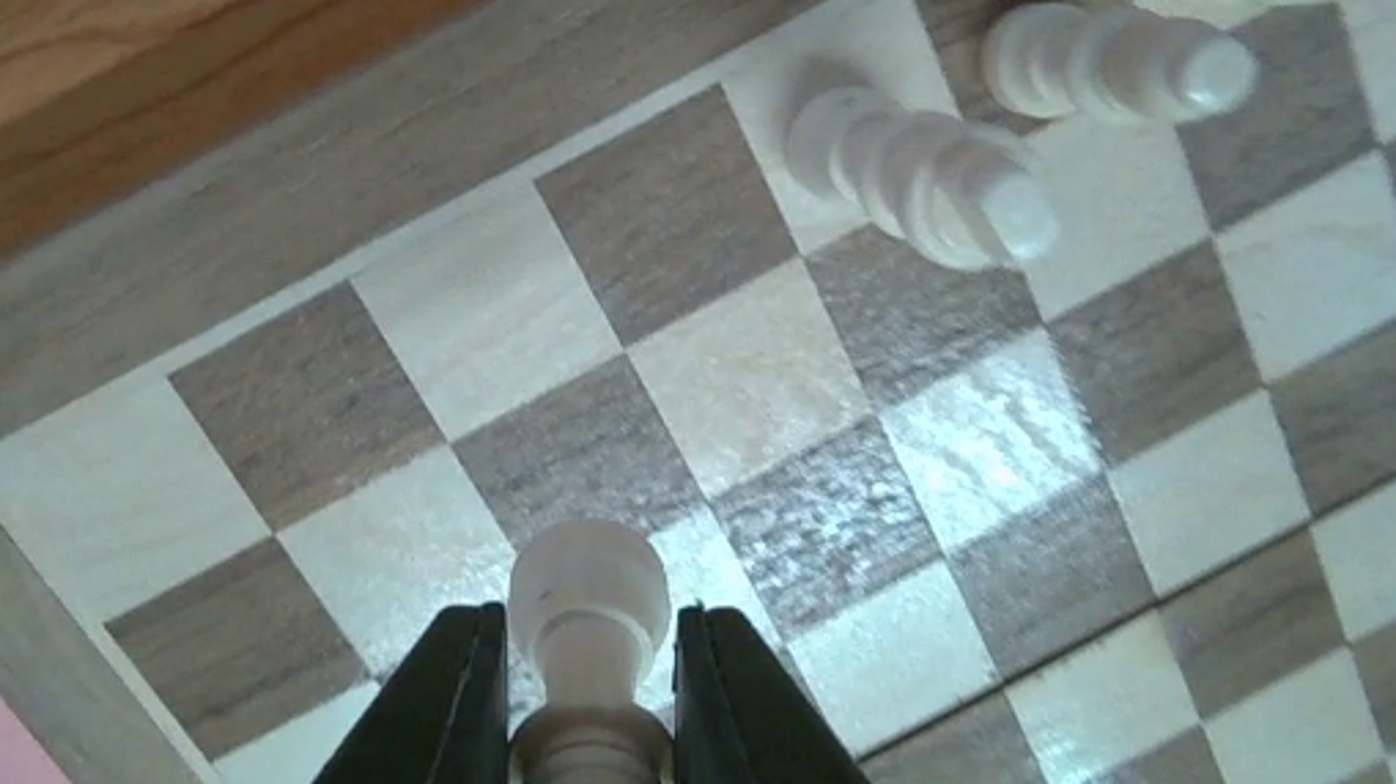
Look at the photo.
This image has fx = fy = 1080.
What would you say the width of the pawn @ (1125, 67) is? Tell me briefly.
=> 1.4 cm wide.
